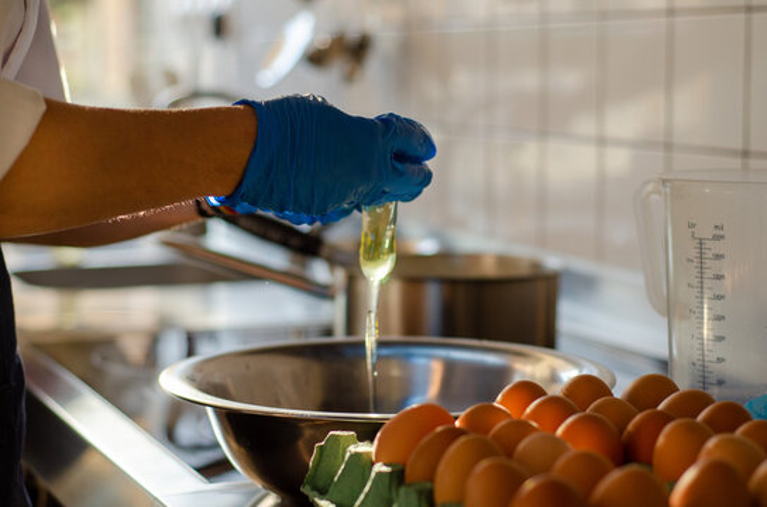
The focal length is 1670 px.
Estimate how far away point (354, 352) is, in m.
1.46
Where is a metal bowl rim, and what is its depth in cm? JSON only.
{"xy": [209, 400], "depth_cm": 123.1}
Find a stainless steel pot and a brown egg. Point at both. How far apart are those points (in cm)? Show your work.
Stainless steel pot: pixel (415, 289), depth ~ 171.0 cm
Brown egg: pixel (408, 431), depth ~ 107.0 cm
Offset across the image ~ 7.9 cm
Depth offset = 171.0 - 107.0 = 64.0 cm
Distance = sqrt(offset across the image**2 + depth offset**2) = sqrt(7.9**2 + 64.0**2) = 64.5 cm
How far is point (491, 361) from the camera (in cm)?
142.9
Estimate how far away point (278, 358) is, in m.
1.43
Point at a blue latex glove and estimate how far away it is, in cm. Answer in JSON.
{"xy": [327, 161], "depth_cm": 126.5}
